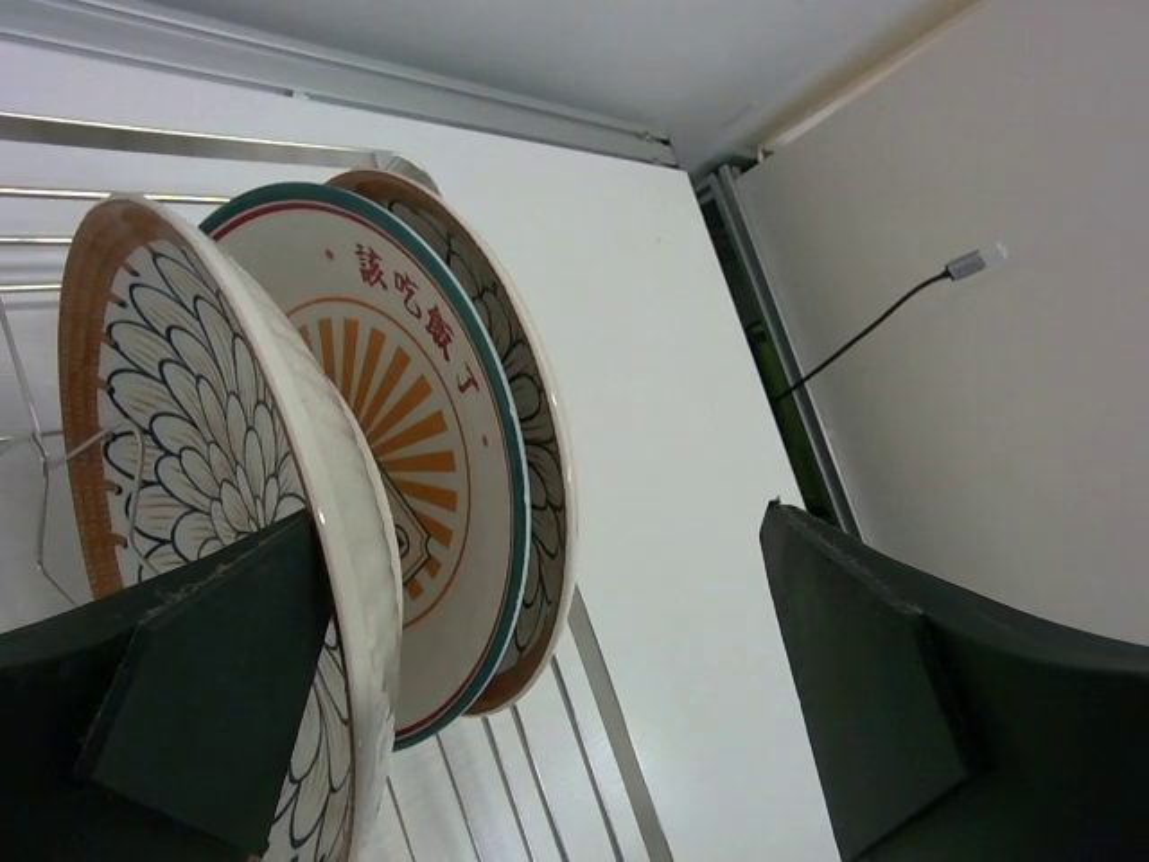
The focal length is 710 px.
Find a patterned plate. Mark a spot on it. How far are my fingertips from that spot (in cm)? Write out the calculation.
Where the fingertips would meet: at (549, 519), depth ≈ 14.9 cm
Patterned plate: at (385, 315), depth ≈ 23.1 cm
Forward = object depth − fingertip depth = 23.1 − 14.9 = 8.2 cm
Right of the fingertips ≈ -5.8 cm
Down from the fingertips ≈ -5.7 cm
Total distance = √(forward² + right² + down²) = √(8.2² + (-5.8)² + (-5.7)²) = 11.5 cm
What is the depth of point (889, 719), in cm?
8.8
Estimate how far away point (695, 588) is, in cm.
53.6
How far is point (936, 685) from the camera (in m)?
0.08
